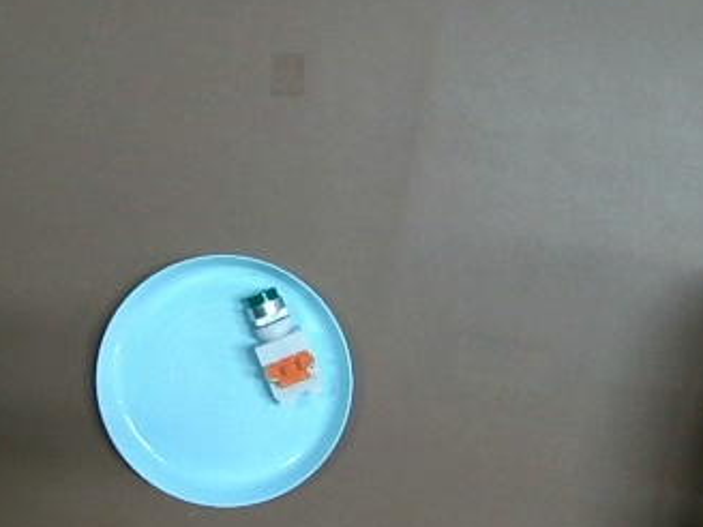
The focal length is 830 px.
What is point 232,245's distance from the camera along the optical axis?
59.4 cm

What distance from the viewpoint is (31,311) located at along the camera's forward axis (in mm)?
586

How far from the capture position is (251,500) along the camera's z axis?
59.2cm

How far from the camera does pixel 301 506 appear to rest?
0.61 metres

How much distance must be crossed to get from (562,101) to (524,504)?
0.962 feet

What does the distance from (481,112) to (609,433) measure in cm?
25.2

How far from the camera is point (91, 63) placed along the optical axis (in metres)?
0.58

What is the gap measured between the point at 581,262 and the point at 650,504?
189mm

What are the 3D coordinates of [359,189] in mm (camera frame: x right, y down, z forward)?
(4, -52, 598)

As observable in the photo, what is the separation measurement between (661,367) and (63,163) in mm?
456

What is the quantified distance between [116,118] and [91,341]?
0.532ft

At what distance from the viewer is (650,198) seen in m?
0.61

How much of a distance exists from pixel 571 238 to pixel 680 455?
181 millimetres

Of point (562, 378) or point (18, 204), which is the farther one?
point (562, 378)

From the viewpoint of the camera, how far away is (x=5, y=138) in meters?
0.58

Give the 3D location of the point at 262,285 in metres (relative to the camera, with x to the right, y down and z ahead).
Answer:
(-0.065, 0.016, 0.593)

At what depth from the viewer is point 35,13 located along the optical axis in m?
0.57

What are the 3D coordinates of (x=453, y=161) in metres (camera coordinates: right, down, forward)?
(0.070, -0.071, 0.602)

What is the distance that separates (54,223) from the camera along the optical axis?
583 mm
